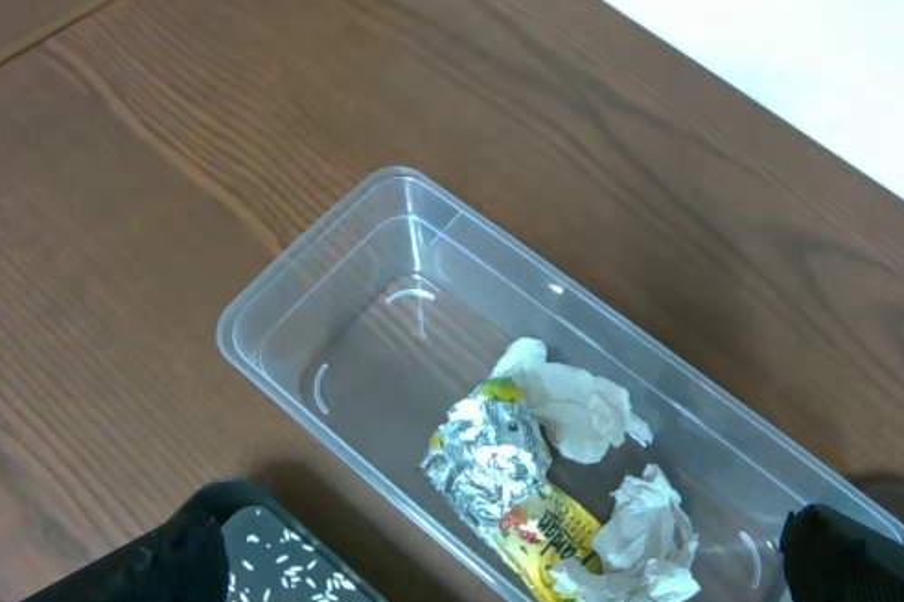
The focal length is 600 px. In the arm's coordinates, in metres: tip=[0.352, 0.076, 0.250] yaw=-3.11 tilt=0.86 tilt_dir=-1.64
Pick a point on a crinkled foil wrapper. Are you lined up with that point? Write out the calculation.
Crinkled foil wrapper: pixel (486, 464)
Spot straight below the gripper: (439, 568)
Gap right in the image ≈ 0.022 m
Gap up in the image ≈ 0.051 m
Image right, in the arm's axes = (cos(yaw), sin(yaw)) = (cos(-3.11), sin(-3.11)) = (-1.000, -0.032)
Image up, in the arm's axes = (-sin(yaw), cos(yaw)) = (0.032, -1.000)
Move = gap right × image right + gap up × image up = 0.022 × (-1.000, -0.032) + 0.051 × (0.032, -1.000) = (-0.020, -0.052) m
New position = tip + move = (0.352, 0.076) + (-0.020, -0.052) = (0.332, 0.024) m
Distance to move = √((-0.020)² + (-0.052)²) = 0.056 m
Lined up (within 0.02 m)? 0.056 ≥ 0.02, so no
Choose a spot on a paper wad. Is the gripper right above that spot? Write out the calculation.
Paper wad: pixel (647, 540)
Spot straight below the gripper: (439, 568)
Gap right in the image ≈ 0.109 m
Gap up in the image ≈ 0.015 m
Image right, in the arm's axes = (cos(yaw), sin(yaw)) = (cos(-3.11), sin(-3.11)) = (-1.000, -0.032)
Image up, in the arm's axes = (-sin(yaw), cos(yaw)) = (0.032, -1.000)
Move = gap right × image right + gap up × image up = 0.109 × (-1.000, -0.032) + 0.015 × (0.032, -1.000) = (-0.109, -0.018) m
New position = tip + move = (0.352, 0.076) + (-0.109, -0.018) = (0.243, 0.058) m
Distance to move = √((-0.109)² + (-0.018)²) = 0.110 m
Lined up (within 0.02 m)? 0.110 ≥ 0.02, so no
